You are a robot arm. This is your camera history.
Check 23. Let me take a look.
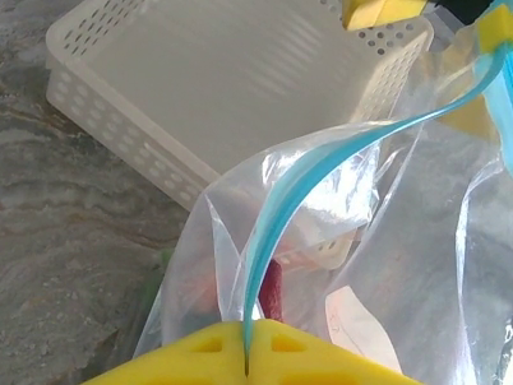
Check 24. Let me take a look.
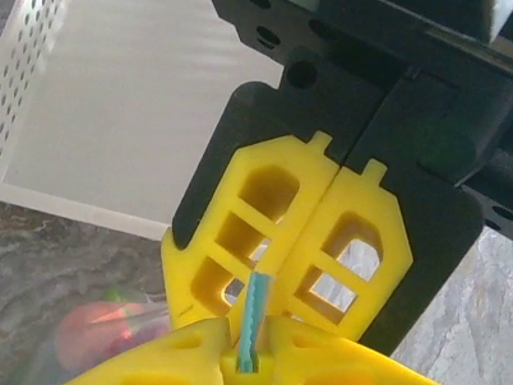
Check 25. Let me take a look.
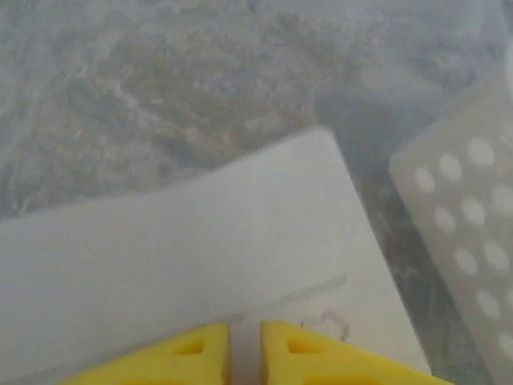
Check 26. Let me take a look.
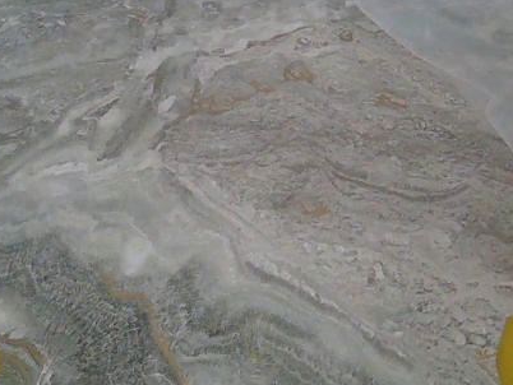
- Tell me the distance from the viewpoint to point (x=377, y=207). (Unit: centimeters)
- 18.1 centimeters.
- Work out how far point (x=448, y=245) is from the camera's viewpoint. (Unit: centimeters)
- 17.0 centimeters.
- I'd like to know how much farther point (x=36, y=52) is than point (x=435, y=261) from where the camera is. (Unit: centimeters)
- 8.5 centimeters.
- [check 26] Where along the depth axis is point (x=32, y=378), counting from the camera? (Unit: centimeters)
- 15.5 centimeters.
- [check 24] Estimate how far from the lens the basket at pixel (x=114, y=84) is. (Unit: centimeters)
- 41.7 centimeters.
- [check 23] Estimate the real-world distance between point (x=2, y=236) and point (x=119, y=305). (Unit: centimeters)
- 9.2 centimeters.
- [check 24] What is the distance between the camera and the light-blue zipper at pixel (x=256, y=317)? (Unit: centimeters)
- 8.6 centimeters.
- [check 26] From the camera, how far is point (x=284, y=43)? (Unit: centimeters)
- 23.9 centimeters.
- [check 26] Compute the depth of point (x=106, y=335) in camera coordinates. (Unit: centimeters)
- 16.1 centimeters.
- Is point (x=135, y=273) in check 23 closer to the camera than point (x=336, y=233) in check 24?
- No.
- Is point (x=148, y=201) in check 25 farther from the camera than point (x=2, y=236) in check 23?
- No.
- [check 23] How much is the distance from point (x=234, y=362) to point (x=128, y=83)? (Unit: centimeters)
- 37.8 centimeters.
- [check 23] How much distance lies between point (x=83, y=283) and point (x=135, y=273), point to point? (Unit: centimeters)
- 3.8 centimeters.
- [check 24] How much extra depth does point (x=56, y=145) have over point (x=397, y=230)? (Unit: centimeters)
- 29.5 centimeters.
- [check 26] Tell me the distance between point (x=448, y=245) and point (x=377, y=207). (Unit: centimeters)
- 2.7 centimeters.
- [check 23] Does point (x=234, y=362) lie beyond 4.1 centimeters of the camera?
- Yes.
